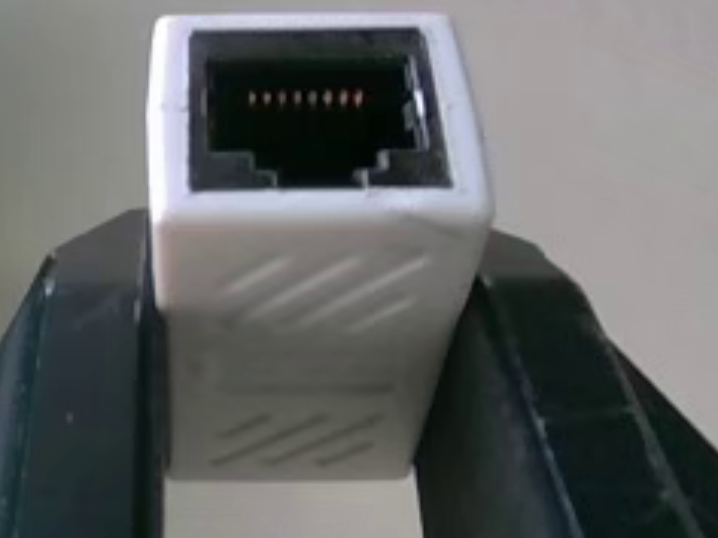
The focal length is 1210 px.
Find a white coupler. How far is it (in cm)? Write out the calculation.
Location: (308, 235)
Endpoints: (153, 246), (485, 246)
Size in the image = 485 - 153 = 332 px
Real size: about 2.0 cm
Depth = focal length * real size / size in the image = 1210 * 2.0 / 332 = 7.3 cm
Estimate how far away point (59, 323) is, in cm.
7.6
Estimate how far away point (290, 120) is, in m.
0.077
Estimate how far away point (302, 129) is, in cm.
7.8
